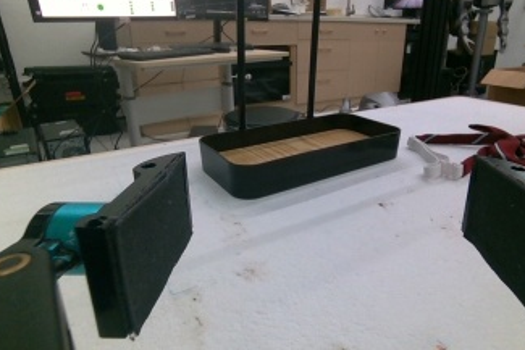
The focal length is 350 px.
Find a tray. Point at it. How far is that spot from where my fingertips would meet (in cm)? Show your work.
Where the fingertips would meet: pixel (322, 179), depth: about 11.4 cm
Tray: pixel (336, 152), depth: about 32.3 cm
Forward = object depth - fingertip depth = 32.3 - 11.4 = 20.9 cm
Right of the fingertips: about 3.1 cm
Down from the fingertips: about -1.1 cm
Total distance = sqrt(forward^2 + right^2 + down^2) = sqrt(20.9^2 + 3.1^2 + (-1.1)^2) = 21.2 cm
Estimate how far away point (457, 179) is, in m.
0.328
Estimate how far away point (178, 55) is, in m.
1.476
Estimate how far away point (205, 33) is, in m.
2.475
